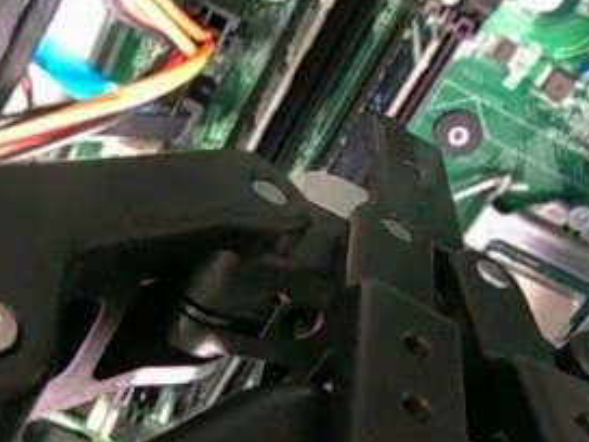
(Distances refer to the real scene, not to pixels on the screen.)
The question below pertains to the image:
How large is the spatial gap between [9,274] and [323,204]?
2.50 inches

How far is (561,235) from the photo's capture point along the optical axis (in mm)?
212

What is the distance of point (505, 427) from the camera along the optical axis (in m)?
0.10

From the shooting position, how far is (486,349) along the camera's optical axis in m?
0.11

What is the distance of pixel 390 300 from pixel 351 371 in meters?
0.02

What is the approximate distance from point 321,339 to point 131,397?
5.44 inches

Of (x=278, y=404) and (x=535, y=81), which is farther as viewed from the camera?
(x=535, y=81)

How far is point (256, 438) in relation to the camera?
0.08 m

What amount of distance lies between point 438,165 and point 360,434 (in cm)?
9.2

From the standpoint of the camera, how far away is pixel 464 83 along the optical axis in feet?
0.66

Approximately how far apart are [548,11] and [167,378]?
125 mm

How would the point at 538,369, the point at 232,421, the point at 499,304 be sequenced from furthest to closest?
the point at 499,304 > the point at 538,369 > the point at 232,421

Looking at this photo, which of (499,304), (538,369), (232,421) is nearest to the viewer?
(232,421)

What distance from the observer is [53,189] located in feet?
0.32

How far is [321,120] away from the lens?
0.674ft

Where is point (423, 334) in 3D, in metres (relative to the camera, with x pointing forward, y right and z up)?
(0.098, 0.015, -0.013)

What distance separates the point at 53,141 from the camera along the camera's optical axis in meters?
0.16

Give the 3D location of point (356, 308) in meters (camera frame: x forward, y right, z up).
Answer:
(0.099, 0.007, -0.010)

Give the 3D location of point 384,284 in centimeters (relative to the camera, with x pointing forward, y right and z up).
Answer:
(10.5, 1.1, -0.8)

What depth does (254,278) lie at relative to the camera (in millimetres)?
114

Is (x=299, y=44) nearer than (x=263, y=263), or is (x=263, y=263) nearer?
(x=263, y=263)

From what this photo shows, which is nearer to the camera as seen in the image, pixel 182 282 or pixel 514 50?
pixel 182 282

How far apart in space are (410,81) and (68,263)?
12.1 centimetres
